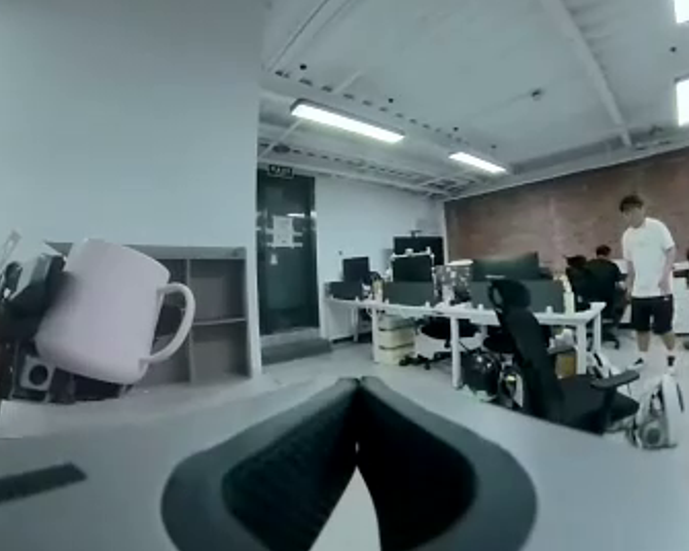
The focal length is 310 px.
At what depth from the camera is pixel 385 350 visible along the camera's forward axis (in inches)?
147.57

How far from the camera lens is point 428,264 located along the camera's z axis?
3.030m

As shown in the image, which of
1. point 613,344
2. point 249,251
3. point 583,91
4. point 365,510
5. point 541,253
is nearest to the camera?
point 365,510

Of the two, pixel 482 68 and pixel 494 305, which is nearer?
pixel 494 305

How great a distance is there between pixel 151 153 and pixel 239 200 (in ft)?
1.593

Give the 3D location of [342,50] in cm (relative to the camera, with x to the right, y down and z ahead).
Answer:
(-3.1, -175.7, 203.6)

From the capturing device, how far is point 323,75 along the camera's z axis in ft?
7.755

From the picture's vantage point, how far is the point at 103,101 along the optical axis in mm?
1083

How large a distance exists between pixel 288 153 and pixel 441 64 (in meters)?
2.519

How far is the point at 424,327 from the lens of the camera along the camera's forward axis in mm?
3479

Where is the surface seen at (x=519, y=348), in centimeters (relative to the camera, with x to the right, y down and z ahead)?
(89.3, 39.8, 146.9)

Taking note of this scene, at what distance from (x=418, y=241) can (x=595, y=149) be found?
10.809ft

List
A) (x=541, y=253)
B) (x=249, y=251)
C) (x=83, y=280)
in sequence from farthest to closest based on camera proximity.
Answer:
(x=541, y=253), (x=249, y=251), (x=83, y=280)

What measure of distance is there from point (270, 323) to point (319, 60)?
134.83 inches

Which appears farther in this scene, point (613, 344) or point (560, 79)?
point (613, 344)

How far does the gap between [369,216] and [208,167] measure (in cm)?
401.3

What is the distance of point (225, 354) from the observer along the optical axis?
4.793ft

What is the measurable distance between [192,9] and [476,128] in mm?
3397

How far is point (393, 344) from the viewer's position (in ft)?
12.117

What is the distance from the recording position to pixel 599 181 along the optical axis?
3754 millimetres

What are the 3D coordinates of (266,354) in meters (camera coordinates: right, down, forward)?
(-1.035, 1.065, 4.082)

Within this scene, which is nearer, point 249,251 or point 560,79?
point 249,251

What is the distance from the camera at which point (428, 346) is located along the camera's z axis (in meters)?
3.900
